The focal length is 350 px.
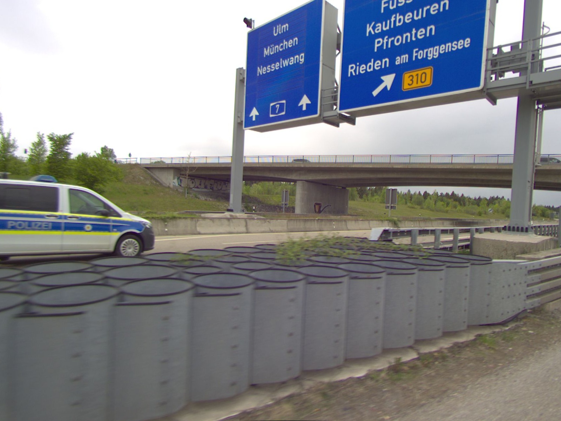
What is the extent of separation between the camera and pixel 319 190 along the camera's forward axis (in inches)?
2183

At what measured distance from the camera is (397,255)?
15.3ft

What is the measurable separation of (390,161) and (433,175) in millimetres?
5890

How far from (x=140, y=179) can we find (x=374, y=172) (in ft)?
126

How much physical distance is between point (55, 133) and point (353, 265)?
4759cm

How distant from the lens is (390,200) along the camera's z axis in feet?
116

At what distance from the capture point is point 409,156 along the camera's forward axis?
148ft

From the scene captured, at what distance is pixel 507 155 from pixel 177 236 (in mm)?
40394

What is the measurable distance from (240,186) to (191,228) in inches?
176

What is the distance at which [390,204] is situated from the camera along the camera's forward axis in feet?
116

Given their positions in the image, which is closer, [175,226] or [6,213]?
[6,213]

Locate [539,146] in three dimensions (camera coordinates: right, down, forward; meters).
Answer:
(8.58, -2.04, 11.25)

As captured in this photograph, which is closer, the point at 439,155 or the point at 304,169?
the point at 439,155

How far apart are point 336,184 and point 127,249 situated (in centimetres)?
4994

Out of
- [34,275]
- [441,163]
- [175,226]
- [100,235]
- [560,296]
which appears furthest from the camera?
[441,163]

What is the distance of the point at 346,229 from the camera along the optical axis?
2804cm

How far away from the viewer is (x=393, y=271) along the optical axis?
4003mm

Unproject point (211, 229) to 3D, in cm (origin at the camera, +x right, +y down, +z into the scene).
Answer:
(-380, 99, 1924)

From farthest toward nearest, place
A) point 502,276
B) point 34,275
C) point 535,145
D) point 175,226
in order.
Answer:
point 175,226 → point 535,145 → point 34,275 → point 502,276

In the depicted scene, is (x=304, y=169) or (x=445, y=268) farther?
(x=304, y=169)

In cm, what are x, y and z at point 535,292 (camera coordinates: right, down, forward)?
(371, 114, 492)

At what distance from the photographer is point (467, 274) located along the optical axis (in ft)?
13.6

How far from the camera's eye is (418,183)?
183ft
